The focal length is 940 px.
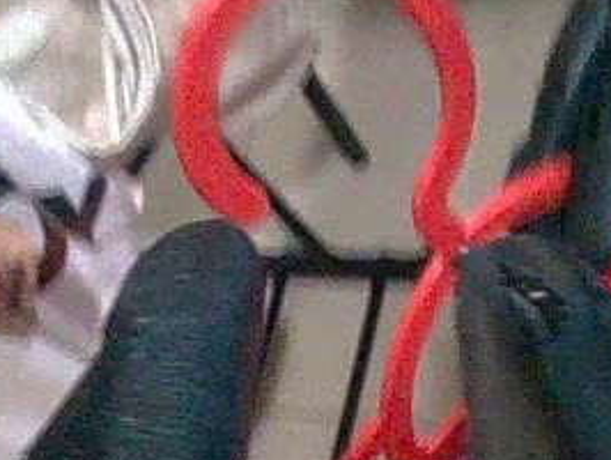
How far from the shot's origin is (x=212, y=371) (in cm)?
7.2

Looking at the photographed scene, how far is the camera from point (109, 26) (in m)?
0.670

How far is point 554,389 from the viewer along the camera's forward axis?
0.072 m

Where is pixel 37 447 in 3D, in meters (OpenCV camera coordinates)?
(-0.019, 0.016, 0.068)

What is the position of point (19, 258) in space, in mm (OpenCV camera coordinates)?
(-165, 17, 535)

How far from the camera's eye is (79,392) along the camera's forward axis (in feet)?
0.232

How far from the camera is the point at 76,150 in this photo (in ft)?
2.024

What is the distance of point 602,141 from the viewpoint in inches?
6.03

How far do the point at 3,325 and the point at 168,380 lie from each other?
0.551 meters

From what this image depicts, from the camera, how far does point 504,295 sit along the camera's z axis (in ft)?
0.277

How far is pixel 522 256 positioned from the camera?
0.287ft

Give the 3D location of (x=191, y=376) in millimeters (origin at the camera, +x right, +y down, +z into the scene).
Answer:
(-9, 11, 70)

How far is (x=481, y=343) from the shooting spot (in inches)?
3.45
